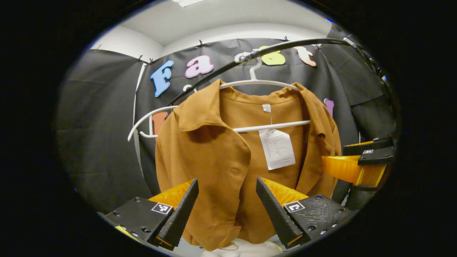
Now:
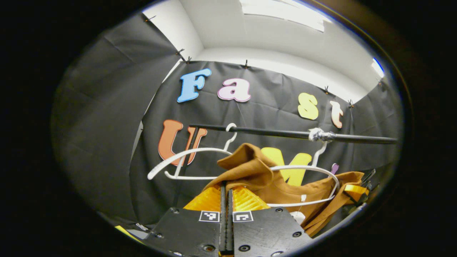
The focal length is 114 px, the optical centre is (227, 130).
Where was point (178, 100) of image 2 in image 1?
[155, 95]
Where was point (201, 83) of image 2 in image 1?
[168, 73]
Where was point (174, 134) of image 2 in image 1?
[163, 122]
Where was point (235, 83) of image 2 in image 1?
[196, 61]
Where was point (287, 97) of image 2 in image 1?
hidden
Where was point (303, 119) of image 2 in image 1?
[272, 66]
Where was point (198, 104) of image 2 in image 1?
[172, 90]
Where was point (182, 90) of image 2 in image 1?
[156, 86]
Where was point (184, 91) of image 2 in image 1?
[158, 86]
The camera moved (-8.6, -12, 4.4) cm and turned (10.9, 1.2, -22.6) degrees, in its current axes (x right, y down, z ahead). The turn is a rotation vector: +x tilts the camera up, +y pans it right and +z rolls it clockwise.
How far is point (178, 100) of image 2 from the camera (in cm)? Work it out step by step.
In image 1: (155, 95)
Lens distortion: too large to triangulate
Estimated depth ≈ 70.5 cm
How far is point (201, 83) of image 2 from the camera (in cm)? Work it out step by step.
In image 1: (168, 73)
Lens distortion: too large to triangulate
Estimated depth ≈ 73.6 cm
